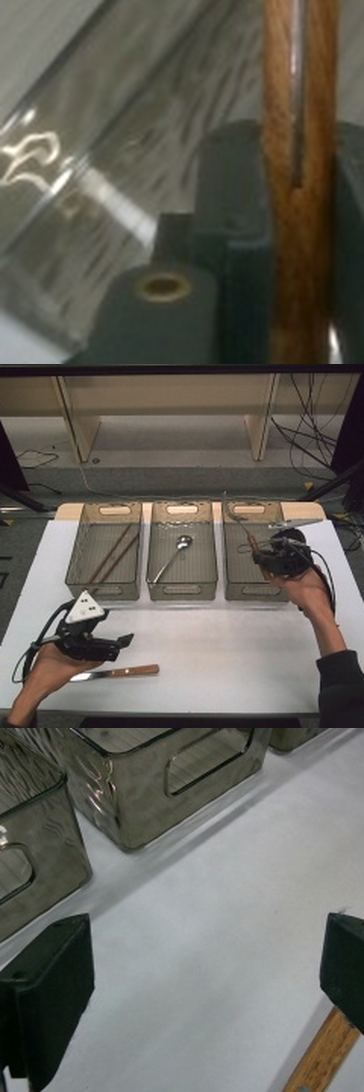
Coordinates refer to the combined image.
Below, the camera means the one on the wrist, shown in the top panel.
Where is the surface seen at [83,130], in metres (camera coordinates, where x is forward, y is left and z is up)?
(0.206, 0.029, 0.016)

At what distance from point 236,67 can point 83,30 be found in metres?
0.057

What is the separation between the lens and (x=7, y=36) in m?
0.282

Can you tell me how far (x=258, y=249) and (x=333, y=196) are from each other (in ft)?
0.068

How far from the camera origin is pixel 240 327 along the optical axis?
0.244 feet

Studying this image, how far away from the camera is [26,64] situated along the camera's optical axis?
0.902 ft

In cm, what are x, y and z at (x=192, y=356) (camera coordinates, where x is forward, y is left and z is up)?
(6.1, -0.1, -1.5)

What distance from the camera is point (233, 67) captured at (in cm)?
21.9

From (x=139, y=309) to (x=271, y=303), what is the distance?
0.052 feet

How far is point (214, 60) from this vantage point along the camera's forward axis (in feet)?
0.670

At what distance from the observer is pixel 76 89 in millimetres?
193

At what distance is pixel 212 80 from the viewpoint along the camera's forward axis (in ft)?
0.680

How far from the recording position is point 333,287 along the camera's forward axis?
0.285ft

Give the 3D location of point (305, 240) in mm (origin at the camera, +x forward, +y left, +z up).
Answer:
(88, -16, -7)

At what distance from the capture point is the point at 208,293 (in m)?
0.069

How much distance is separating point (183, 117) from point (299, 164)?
0.386ft
